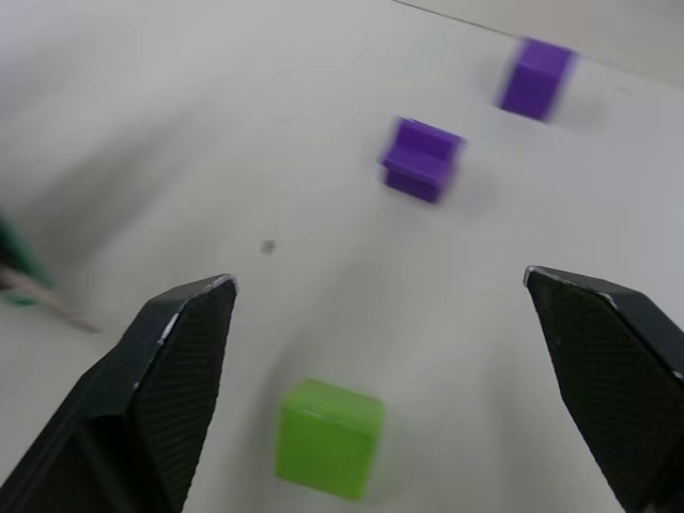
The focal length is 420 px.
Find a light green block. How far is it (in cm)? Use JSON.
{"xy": [328, 436], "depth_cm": 12.0}
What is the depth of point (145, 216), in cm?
19.7
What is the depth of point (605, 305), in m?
0.071
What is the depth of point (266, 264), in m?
0.180
